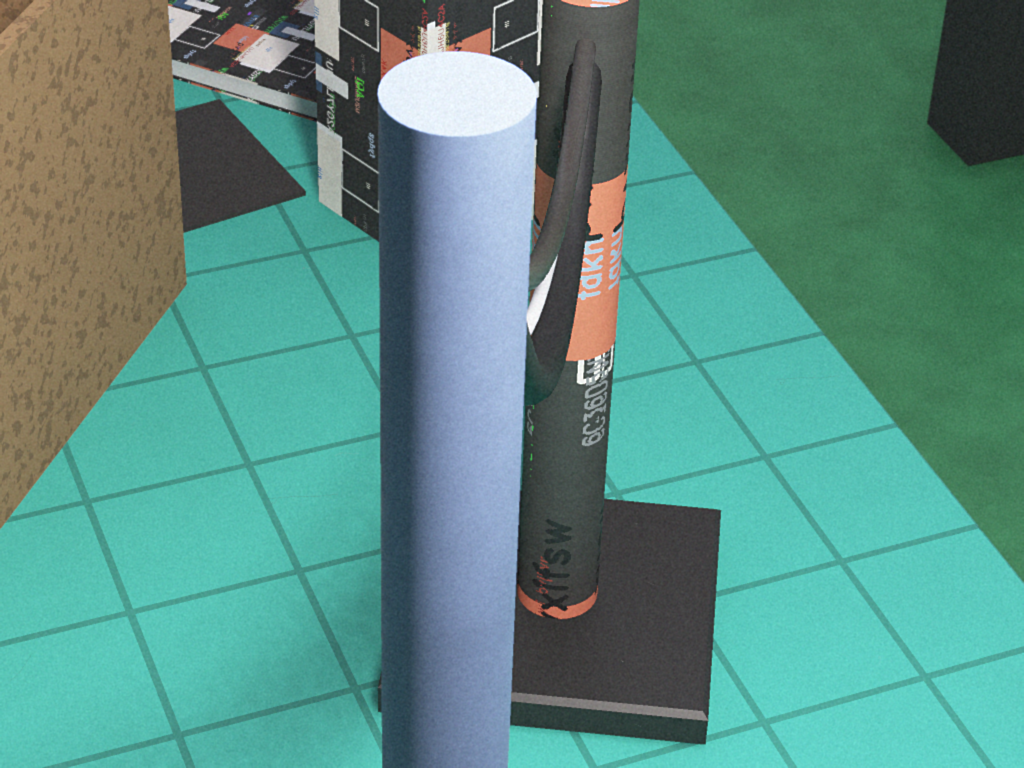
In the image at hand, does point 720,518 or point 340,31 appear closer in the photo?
point 720,518

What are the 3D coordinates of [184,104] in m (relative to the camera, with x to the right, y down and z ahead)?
(-0.143, -0.122, 1.060)

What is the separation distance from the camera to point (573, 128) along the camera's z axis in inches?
25.07

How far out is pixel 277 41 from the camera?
3.552 feet

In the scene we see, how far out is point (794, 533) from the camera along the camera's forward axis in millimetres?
854

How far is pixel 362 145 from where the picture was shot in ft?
3.156

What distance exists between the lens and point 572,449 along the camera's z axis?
75.0 cm

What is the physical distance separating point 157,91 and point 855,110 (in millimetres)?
1462

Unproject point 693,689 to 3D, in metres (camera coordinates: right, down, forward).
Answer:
(0.058, 0.097, 0.773)

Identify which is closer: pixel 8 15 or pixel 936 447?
pixel 8 15

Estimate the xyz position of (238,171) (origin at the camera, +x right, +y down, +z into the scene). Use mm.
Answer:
(-114, -89, 1017)

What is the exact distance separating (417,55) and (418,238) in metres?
0.594

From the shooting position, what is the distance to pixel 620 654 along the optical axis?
0.784m

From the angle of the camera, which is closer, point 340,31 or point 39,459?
point 39,459

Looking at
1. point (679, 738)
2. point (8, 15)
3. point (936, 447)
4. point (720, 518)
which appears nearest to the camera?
point (679, 738)

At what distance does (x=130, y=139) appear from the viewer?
2.869ft

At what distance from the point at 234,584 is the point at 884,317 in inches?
49.90

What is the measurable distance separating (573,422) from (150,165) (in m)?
0.235

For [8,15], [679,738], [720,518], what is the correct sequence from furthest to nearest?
[8,15] > [720,518] > [679,738]

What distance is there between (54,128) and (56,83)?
0.016 metres

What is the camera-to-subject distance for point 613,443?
89.0 cm

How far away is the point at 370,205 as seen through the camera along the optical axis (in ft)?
3.201

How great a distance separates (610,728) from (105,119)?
0.911 feet
